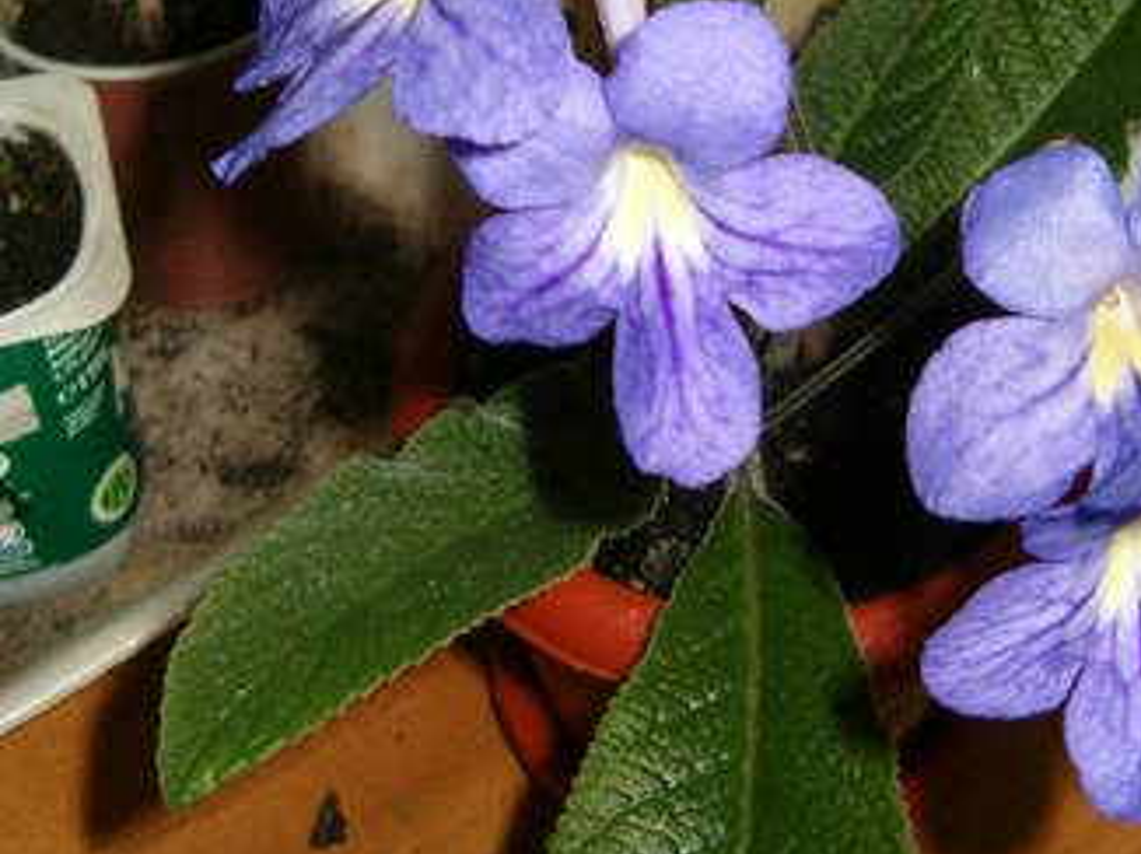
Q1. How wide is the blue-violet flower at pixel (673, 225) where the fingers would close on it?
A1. 4.4 cm

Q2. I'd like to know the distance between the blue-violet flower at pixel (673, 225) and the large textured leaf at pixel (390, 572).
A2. 7.7 cm

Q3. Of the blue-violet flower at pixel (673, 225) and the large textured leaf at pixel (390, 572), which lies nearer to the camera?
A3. the blue-violet flower

